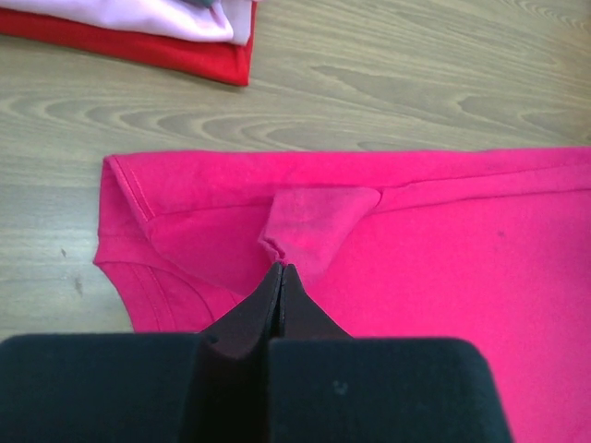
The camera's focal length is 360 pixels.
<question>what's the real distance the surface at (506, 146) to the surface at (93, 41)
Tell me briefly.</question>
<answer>450 millimetres or so.</answer>
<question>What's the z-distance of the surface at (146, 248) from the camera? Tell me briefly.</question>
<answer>272 millimetres or so.</answer>
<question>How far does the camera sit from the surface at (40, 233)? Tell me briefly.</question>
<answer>Close to 252 millimetres.</answer>
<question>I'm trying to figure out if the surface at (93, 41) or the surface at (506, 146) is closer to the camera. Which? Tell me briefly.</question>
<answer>Closer: the surface at (93, 41)</answer>
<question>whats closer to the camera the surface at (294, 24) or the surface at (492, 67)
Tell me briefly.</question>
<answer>The nearer one is the surface at (294, 24).</answer>
